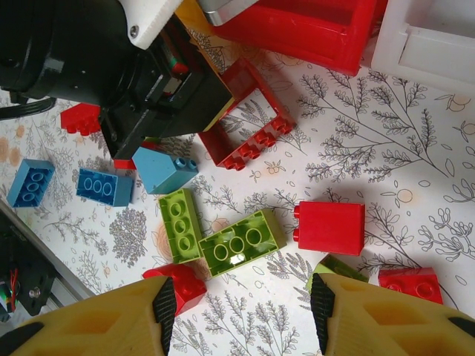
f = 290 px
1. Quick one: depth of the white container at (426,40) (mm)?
about 152 mm
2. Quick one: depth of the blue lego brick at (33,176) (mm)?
about 368 mm
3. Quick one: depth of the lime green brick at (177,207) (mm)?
about 271 mm
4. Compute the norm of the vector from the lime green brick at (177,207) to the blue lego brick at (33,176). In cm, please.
about 22.9 cm
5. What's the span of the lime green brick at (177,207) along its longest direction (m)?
about 0.065 m
